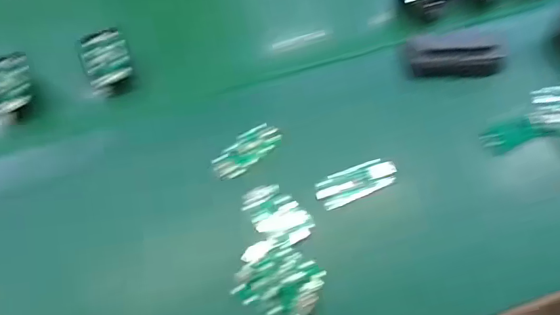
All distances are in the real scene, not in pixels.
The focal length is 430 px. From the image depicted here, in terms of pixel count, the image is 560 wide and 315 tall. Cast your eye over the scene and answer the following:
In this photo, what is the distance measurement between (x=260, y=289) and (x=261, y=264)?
0.76 inches

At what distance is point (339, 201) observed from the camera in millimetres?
392

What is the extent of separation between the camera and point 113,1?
0.704m

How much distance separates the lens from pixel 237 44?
2.549 feet

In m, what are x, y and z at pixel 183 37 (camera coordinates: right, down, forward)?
(-0.165, -0.208, 0.746)

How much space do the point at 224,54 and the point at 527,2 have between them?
1.596 ft

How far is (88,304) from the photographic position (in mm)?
825

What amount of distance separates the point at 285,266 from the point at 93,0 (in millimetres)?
565

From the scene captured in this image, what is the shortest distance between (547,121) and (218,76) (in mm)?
538

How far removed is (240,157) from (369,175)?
0.127m

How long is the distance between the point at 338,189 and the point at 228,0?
1.602 ft

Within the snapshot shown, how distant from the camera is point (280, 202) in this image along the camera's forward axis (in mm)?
391

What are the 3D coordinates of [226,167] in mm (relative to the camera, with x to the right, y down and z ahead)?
(-50, 10, 408)

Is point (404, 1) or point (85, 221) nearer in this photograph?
point (404, 1)

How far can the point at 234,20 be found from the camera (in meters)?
0.761

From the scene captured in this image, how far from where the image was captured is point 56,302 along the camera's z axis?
788mm

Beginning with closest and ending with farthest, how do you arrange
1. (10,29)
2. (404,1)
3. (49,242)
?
(404,1) → (10,29) → (49,242)

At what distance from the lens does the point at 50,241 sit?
0.802 metres

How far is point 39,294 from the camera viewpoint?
30.53 inches

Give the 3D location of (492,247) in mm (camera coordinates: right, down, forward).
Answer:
(402, 171, 784)

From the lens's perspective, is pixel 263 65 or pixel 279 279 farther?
pixel 263 65

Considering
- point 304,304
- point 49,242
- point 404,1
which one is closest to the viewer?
point 304,304

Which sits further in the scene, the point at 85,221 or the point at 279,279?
the point at 85,221
